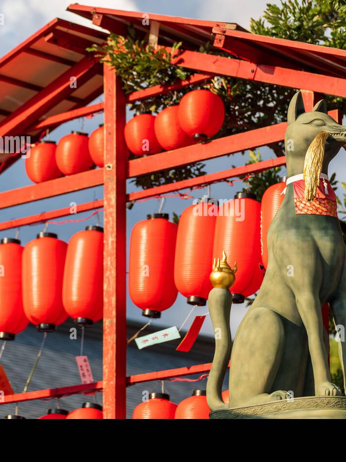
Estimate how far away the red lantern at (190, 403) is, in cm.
768.8
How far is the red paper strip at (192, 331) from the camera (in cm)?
766.4
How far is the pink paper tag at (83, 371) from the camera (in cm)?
886.7
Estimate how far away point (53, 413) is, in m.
8.625
